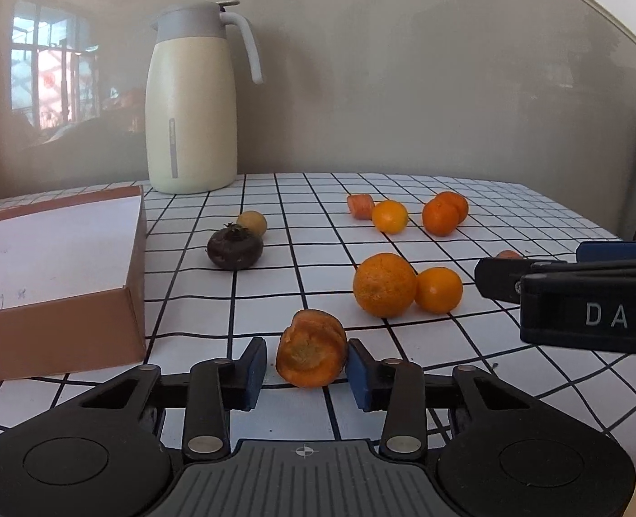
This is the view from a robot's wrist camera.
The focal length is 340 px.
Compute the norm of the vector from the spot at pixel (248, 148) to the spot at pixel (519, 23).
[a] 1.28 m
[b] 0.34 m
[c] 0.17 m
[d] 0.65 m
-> [d] 0.65 m
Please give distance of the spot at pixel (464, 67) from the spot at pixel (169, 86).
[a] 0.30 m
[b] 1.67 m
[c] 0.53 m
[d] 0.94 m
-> [c] 0.53 m
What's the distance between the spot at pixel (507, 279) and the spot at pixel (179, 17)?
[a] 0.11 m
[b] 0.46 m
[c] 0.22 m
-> [b] 0.46 m
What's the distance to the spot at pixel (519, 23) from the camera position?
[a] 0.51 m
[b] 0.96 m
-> [a] 0.51 m
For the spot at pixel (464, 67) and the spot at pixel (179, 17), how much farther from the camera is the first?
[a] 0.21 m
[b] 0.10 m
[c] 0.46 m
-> [a] 0.21 m
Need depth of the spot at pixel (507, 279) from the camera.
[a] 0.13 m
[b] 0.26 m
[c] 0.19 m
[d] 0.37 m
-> [a] 0.13 m
